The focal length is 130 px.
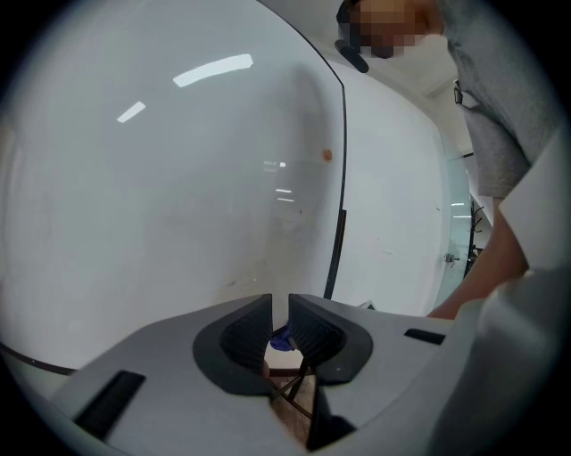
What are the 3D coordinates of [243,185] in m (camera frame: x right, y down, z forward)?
(-0.058, -0.060, 0.180)

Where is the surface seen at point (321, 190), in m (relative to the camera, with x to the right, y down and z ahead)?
(0.091, -0.096, 0.320)

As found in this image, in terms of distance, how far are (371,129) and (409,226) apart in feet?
2.284

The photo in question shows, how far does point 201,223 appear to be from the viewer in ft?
0.483

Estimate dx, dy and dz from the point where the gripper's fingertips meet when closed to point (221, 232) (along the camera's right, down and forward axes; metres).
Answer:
(-0.090, -0.049, 0.057)

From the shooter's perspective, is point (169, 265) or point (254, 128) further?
point (254, 128)

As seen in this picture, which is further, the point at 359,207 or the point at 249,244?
the point at 359,207

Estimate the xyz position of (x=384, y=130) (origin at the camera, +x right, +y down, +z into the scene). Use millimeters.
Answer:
(678, -673, 672)

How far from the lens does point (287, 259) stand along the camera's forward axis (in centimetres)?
26.4

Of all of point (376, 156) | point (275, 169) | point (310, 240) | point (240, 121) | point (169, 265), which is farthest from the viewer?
point (376, 156)

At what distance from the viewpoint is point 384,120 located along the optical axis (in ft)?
2.198

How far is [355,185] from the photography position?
0.671 m

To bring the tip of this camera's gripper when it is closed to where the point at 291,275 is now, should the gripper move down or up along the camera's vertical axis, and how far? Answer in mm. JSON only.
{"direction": "down", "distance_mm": 47}

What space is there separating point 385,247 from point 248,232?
0.866 metres

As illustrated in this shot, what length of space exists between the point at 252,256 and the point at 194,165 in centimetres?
14.9

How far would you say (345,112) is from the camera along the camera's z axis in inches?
16.02

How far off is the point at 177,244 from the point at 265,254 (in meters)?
0.131

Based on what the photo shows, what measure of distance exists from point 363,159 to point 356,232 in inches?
16.75

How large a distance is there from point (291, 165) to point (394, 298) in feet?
3.739

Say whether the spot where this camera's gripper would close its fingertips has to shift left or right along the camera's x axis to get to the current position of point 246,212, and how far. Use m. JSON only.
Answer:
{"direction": "left", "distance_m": 0.063}

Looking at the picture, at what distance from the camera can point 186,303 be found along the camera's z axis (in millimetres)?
139

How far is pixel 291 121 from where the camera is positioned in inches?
8.84

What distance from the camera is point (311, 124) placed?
10.56 inches

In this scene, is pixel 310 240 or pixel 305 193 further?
pixel 310 240

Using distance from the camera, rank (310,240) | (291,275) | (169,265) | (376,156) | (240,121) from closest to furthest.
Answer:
1. (169,265)
2. (240,121)
3. (291,275)
4. (310,240)
5. (376,156)

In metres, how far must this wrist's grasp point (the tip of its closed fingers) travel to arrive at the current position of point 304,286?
0.233

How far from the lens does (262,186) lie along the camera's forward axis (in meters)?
0.203
